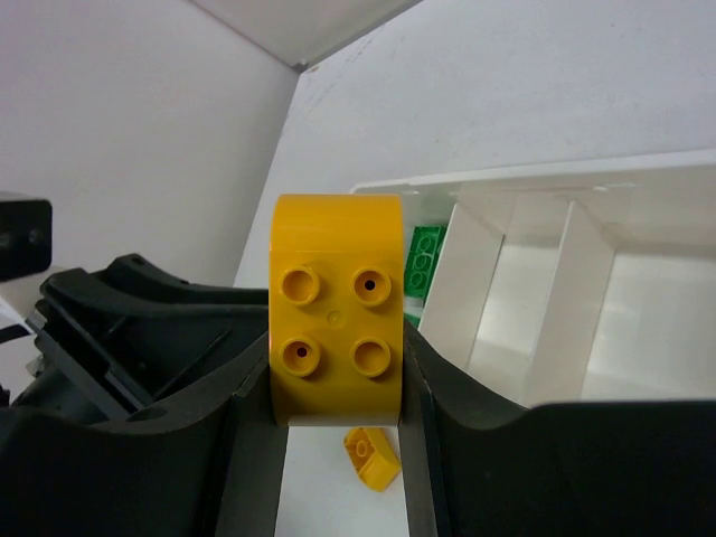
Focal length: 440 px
In this photo, of pixel (153,444) and the small yellow lego at (371,457), the more distant one is the small yellow lego at (371,457).
Pixel (228,482) appears at a camera distance of 7.2 centimetres.
Comparing pixel (329,462) and pixel (111,252), the smaller distance from the camera belongs to pixel (329,462).
Measured from the camera, the closer of pixel (298,483) and the rounded yellow lego at (337,303) is the rounded yellow lego at (337,303).
Between pixel (245,151) and pixel (646,243), the one that lies farther from the camera is pixel (245,151).
The distance of the small yellow lego at (371,457) from the rounded yellow lego at (337,303) is about 29.3 centimetres.
